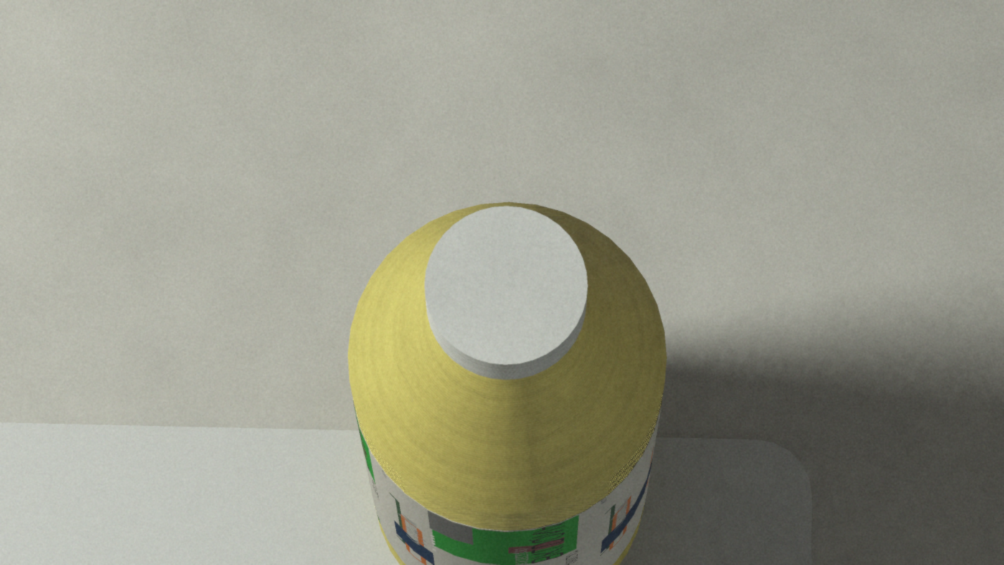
The depth of pixel <315, 229> minus the depth of the bottle seen at <508, 390> comes out to nineteen centimetres.
The photo places pixel <0, 54> at a depth of ninety-three centimetres.
The real-world distance between the bottle seen at <508, 390> and pixel <595, 533> is approximately nine centimetres.
Of the two, pixel <501, 528> and pixel <794, 422>, the farther is pixel <794, 422>.
The distance from the camera to pixel <650, 484> is ninety centimetres.
